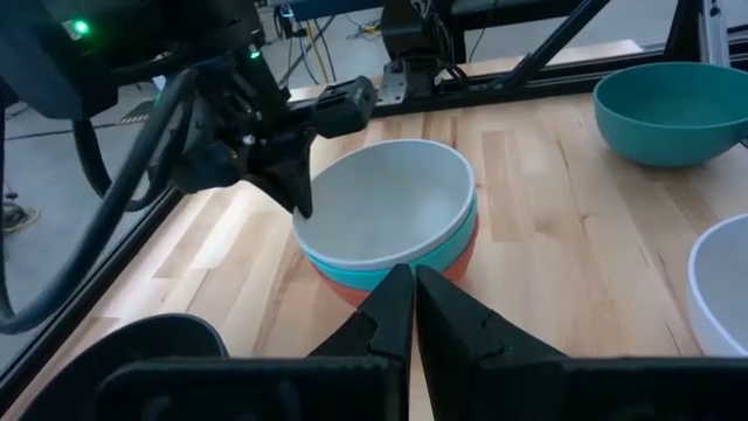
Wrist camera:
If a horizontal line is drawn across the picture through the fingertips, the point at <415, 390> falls below it.
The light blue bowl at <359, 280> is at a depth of 10 inches.
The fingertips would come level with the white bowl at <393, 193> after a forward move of 10 inches.
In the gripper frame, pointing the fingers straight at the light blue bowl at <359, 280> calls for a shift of 1 inch left and 3 inches down.
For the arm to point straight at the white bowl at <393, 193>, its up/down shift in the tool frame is 2 inches down.
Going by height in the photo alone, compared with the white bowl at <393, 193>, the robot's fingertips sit lower.
